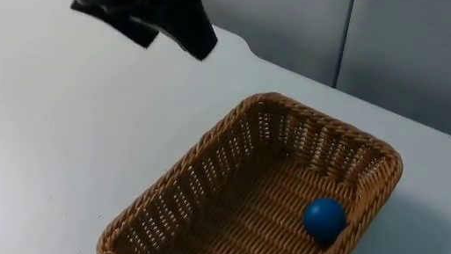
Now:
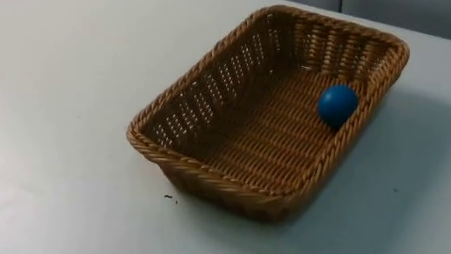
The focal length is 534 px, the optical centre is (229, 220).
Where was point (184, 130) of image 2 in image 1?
[160, 233]
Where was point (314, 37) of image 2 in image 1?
[305, 131]
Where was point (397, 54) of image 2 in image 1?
[390, 168]
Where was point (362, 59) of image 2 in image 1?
[353, 161]
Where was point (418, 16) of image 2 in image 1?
[416, 98]
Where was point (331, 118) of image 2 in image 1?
[317, 232]
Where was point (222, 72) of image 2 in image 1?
[206, 167]
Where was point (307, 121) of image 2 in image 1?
[291, 228]
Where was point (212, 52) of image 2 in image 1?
[197, 147]
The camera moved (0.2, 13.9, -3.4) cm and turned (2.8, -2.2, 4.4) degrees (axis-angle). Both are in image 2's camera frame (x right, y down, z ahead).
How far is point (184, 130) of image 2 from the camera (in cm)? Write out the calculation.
Same point in image 1: (160, 233)
Lens distortion: small
With the camera's turn undone = (160, 233) rotated by (-2.8, 2.2, -4.4) degrees = (183, 264)
Disparity in y = 264 - 130 = 134 px
Pixels from centre = 264 - 220 = 44 px
Depth = (focal length * move down - pixels from centre * move ahead) / disparity = (534 * 13.9 - 44 * (-3.4)) / 134 = (7422.6 - (-149.6)) / 134 = 7572.2 / 134 = 56.5 cm
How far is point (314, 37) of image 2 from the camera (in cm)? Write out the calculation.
Same point in image 1: (305, 131)
Lens distortion: small
With the camera's turn undone = (305, 131) rotated by (-2.8, 2.2, -4.4) degrees = (319, 151)
Disparity in y = 151 - 37 = 114 px
Pixels from centre = 151 - 220 = -69 px
Depth = (focal length * move down - pixels from centre * move ahead) / disparity = (534 * 13.9 - (-69) * (-3.4)) / 114 = (7422.6 - 234.6) / 114 = 7188 / 114 = 63.1 cm
